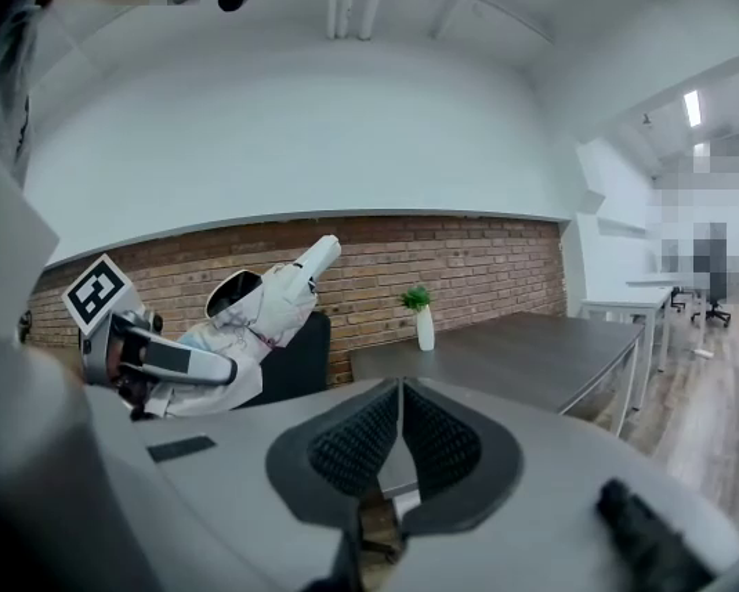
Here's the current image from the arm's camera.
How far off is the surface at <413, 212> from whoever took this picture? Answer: Approximately 103.7 cm
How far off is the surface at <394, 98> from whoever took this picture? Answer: Approximately 94.1 cm
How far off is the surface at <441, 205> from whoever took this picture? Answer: Approximately 100.8 cm
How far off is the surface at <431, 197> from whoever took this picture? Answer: Approximately 99.8 cm
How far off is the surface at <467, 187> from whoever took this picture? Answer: Approximately 103.2 cm
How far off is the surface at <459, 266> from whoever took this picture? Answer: Approximately 118.9 cm
